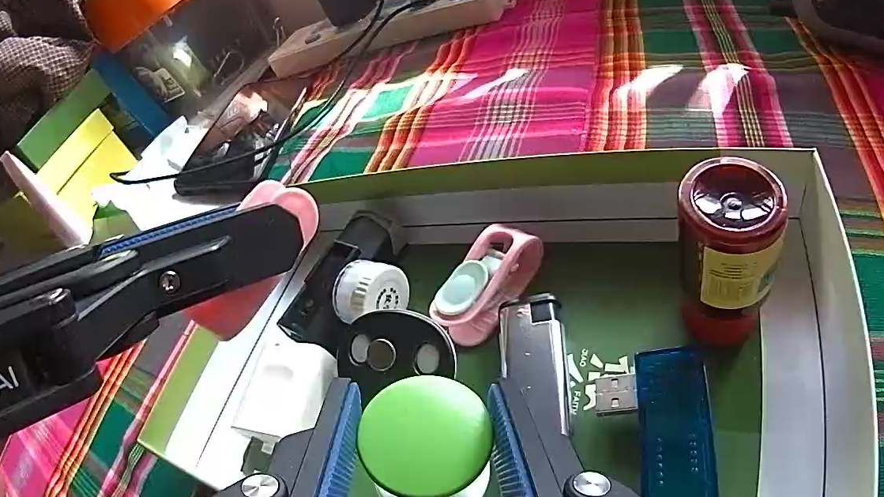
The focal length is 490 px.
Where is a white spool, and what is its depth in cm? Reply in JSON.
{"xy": [371, 287], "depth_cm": 18.2}
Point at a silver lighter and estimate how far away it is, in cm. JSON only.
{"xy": [533, 350], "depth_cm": 15.5}
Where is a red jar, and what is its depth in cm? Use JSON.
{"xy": [731, 247], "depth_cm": 10.1}
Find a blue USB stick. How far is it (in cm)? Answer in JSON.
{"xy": [671, 421], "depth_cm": 11.8}
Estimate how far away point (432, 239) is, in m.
0.223
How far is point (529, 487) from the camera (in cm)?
7.9
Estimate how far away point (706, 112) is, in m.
0.207
